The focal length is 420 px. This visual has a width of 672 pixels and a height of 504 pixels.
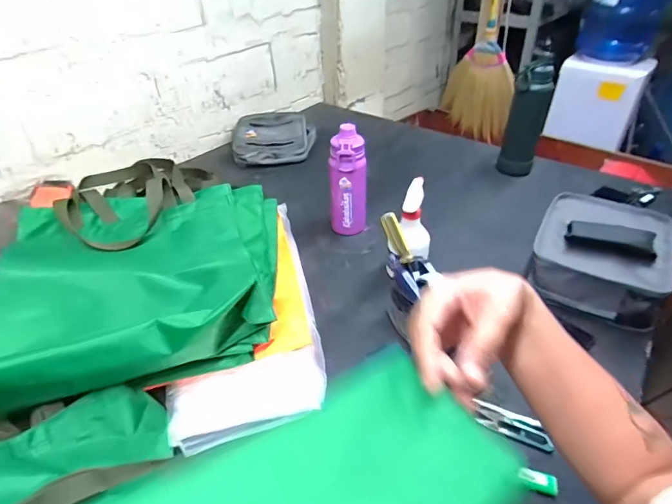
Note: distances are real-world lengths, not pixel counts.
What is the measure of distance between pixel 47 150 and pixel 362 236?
76.5 cm

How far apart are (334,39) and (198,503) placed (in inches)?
57.21

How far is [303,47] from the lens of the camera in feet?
4.813

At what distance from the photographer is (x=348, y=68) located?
1555 mm

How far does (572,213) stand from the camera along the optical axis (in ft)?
3.073

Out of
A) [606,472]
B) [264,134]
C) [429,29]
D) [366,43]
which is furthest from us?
[429,29]

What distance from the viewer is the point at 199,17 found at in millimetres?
1164

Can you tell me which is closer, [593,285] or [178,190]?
[593,285]

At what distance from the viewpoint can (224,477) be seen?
524 mm

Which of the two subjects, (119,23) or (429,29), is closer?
(119,23)

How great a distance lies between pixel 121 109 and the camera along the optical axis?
109.3 cm

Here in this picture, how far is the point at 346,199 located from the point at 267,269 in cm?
24.1

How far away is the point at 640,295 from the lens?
64.6 cm

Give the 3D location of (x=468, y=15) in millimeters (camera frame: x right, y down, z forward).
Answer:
(645, -1153, 2016)

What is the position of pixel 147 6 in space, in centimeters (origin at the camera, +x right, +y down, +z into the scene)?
(-46.4, -60.8, 106.0)

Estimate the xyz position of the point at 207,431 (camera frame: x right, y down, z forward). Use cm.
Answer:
(-17.5, 24.6, 57.4)

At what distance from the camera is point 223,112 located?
134.1 centimetres

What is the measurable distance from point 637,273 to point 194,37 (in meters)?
1.205

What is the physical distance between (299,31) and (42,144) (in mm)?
864

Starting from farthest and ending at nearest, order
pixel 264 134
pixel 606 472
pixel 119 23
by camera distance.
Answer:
pixel 264 134
pixel 119 23
pixel 606 472

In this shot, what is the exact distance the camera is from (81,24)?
3.178 feet

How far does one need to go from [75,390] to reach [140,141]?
799 millimetres

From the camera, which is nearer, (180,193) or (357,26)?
(180,193)
